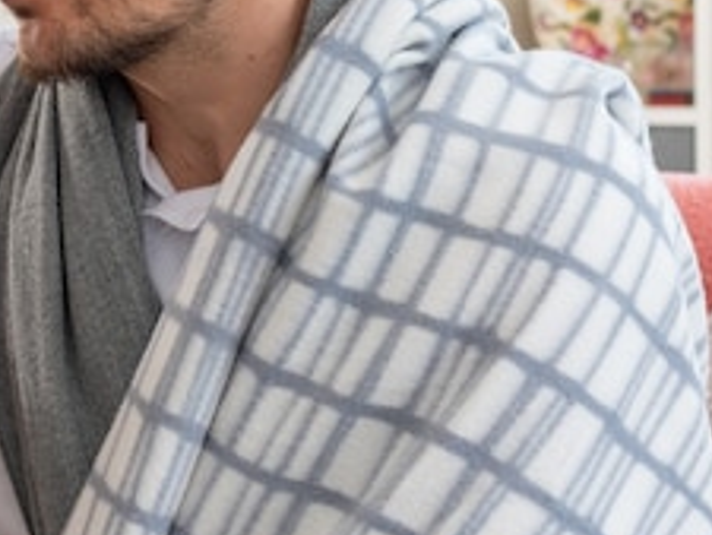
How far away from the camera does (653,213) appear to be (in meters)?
1.53

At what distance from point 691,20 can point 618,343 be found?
2.01 metres

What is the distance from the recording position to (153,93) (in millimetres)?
1671

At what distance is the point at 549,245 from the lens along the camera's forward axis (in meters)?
1.49

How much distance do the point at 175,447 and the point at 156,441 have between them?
0.01 m

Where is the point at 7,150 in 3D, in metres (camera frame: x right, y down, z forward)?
(-0.23, -0.08, 1.74)

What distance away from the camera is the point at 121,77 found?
170cm

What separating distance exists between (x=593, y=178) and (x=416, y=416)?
16 centimetres

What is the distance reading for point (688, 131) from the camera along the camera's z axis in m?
3.41

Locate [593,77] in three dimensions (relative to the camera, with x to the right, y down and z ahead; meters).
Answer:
(0.14, -0.11, 1.57)

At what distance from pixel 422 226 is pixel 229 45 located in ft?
0.66

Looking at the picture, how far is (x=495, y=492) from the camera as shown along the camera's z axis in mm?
1440

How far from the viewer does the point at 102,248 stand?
1651 millimetres

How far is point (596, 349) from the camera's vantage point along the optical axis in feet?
4.81

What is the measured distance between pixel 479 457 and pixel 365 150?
8.0 inches

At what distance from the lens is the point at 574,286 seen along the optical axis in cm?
147

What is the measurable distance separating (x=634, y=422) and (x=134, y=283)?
1.11 feet

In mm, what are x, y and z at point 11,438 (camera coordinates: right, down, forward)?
(-217, 108, 1692)
